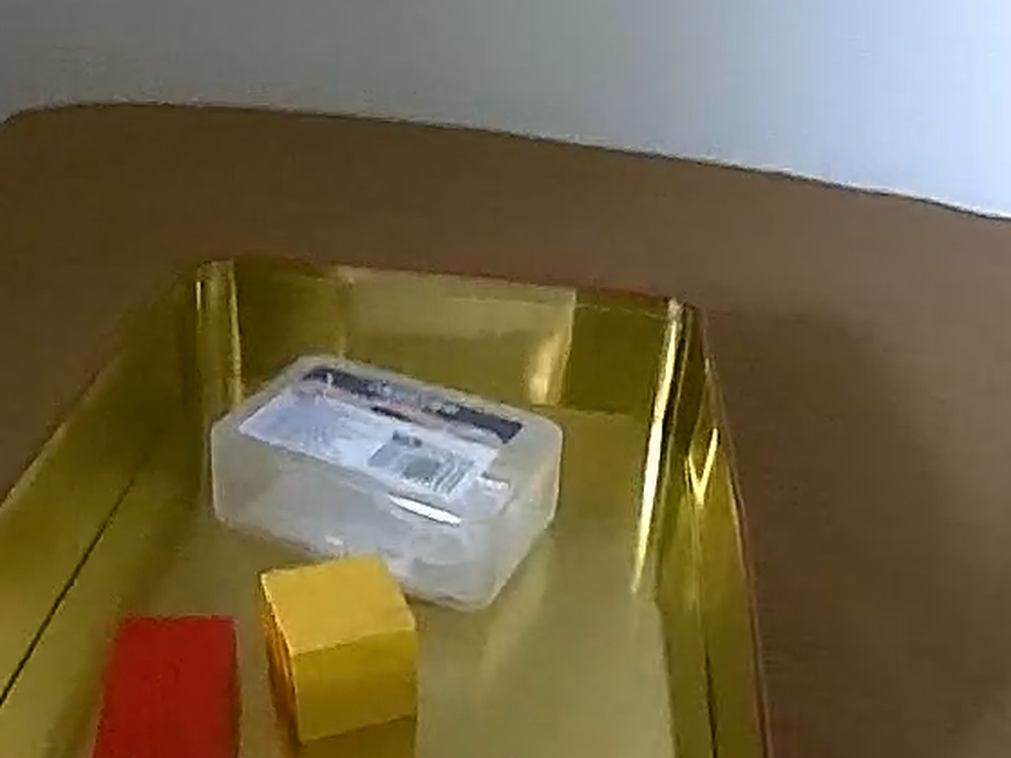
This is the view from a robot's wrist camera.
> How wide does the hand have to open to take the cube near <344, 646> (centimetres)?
3.9 cm
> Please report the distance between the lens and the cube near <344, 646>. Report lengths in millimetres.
291 mm
